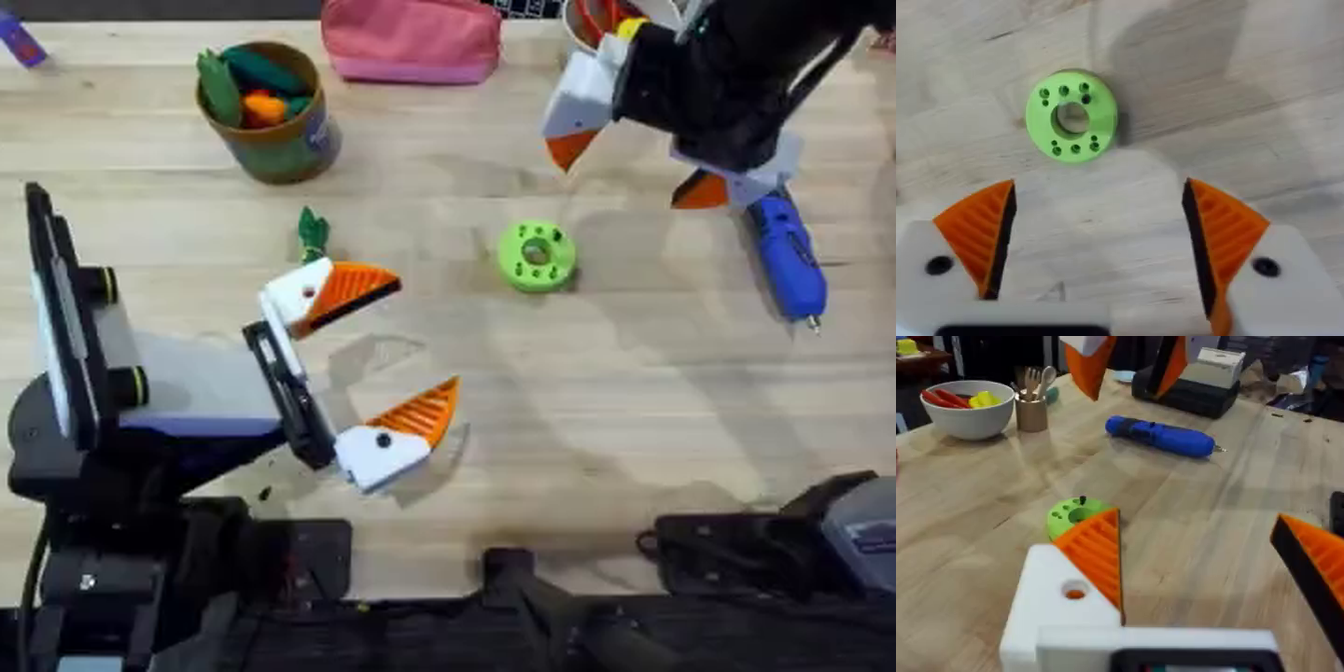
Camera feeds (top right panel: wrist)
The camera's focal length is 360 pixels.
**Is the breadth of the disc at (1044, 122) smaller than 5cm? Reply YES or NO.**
NO.

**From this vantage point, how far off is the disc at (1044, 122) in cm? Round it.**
About 34cm from the camera.

